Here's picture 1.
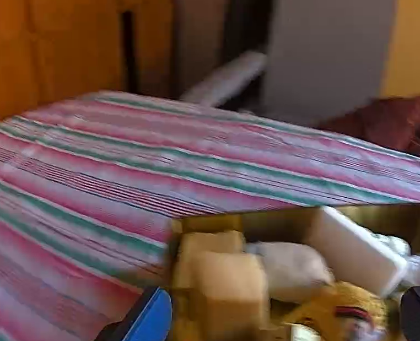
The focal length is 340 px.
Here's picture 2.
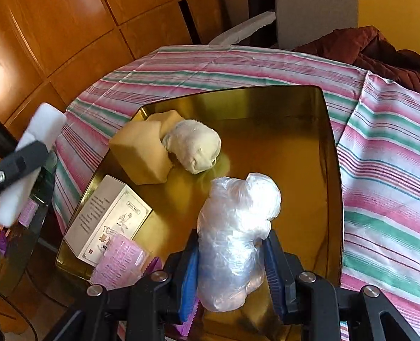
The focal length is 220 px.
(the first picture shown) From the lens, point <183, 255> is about 0.301 meters away.
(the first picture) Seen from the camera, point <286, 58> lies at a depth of 1.006 meters.
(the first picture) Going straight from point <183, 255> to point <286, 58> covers 0.863 meters.
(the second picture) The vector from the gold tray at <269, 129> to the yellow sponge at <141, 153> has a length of 0.165 meters.
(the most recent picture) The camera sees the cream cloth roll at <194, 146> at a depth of 0.246 meters.
